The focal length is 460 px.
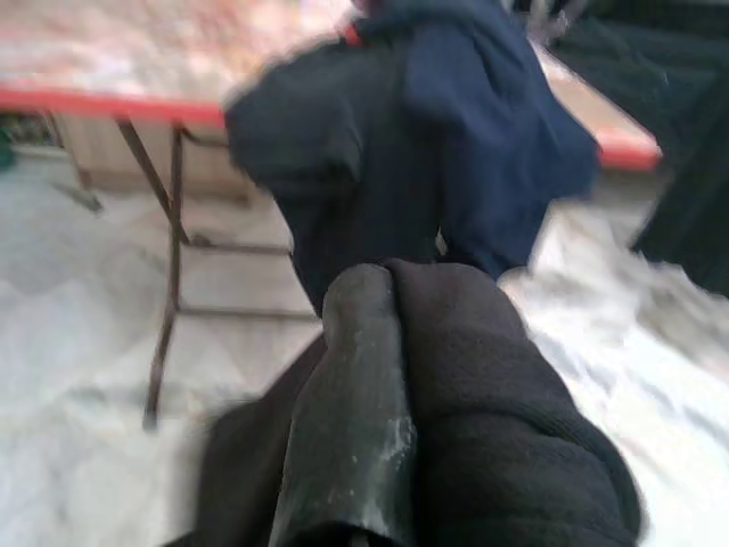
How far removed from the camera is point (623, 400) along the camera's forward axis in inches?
42.02

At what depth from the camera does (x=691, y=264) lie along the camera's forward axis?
1.298 m

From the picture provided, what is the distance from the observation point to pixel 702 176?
1.169m

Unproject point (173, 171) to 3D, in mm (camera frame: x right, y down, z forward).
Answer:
(-373, -204, 885)

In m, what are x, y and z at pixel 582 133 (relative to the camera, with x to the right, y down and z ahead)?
(0.183, -0.120, 0.381)

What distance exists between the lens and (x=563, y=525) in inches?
2.90

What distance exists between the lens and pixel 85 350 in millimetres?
978

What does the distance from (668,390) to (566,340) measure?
9.96 inches

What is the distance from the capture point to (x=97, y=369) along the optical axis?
0.947 m

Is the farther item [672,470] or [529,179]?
[672,470]

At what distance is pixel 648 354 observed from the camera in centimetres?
119.0

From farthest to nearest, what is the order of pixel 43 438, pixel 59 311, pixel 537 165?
pixel 59 311 → pixel 43 438 → pixel 537 165

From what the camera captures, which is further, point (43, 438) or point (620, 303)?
point (620, 303)

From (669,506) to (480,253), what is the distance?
0.850m

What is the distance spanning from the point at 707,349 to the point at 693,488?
0.467m

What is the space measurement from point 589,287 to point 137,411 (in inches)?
49.14

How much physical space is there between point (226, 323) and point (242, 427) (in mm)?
980

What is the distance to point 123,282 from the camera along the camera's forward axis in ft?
3.744

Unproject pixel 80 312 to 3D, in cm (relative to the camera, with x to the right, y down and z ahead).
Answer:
(-66.1, 8.4, 105.2)

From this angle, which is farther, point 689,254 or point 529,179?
point 689,254

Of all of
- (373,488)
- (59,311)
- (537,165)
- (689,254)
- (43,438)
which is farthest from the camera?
(689,254)

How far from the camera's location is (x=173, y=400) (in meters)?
0.918

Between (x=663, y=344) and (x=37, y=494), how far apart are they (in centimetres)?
144.6
